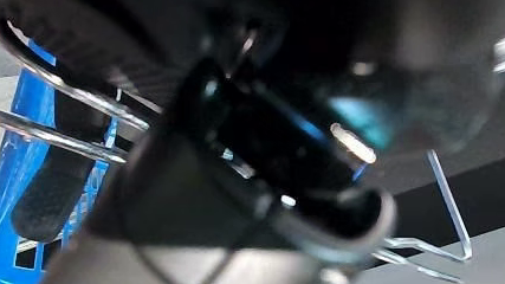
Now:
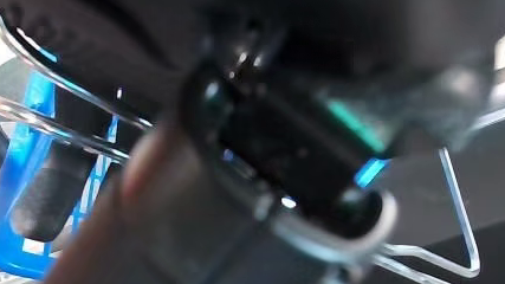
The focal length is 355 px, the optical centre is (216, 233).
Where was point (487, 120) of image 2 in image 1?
hidden
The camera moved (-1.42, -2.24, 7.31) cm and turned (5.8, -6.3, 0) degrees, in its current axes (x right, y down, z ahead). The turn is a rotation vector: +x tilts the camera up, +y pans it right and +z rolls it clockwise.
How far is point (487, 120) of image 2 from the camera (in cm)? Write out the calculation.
In image 1: hidden, so can't triangulate
Estimated depth ≈ 36.5 cm
